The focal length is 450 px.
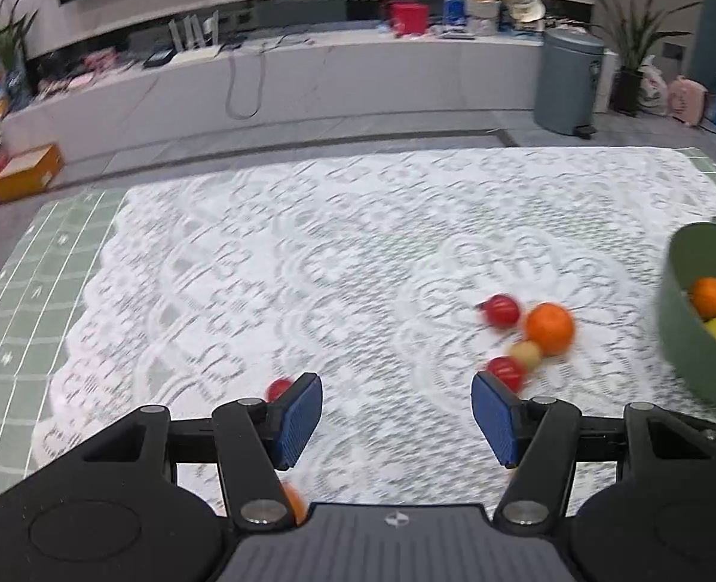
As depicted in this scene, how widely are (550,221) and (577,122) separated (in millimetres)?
1370

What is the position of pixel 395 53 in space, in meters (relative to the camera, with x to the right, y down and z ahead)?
(0.129, -0.906, 1.534)

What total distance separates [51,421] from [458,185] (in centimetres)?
52.1

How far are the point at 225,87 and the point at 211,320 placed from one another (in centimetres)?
145.7

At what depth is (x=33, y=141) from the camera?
1.532 metres

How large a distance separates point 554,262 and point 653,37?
1907 mm

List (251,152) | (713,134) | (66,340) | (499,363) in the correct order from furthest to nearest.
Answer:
1. (713,134)
2. (251,152)
3. (66,340)
4. (499,363)

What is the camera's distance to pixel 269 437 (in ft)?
0.333

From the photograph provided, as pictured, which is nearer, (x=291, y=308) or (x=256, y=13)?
(x=291, y=308)

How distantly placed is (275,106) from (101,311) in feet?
4.694

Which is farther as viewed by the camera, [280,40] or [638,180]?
[280,40]

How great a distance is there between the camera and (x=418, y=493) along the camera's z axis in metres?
0.274

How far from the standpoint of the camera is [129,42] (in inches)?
61.98

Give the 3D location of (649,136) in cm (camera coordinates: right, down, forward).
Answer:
(130.0, -69.4, 160.5)

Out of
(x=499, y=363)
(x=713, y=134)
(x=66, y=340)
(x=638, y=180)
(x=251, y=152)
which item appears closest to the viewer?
(x=499, y=363)

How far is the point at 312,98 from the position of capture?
64.20 inches

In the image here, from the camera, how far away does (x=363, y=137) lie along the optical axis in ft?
5.158

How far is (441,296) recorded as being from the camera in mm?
404

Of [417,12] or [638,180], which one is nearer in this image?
[638,180]

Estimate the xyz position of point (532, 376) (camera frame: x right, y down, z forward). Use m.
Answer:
(0.138, 0.069, 0.333)

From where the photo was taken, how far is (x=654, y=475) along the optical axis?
60 millimetres

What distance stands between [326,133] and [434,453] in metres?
1.501

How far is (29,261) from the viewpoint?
0.481m
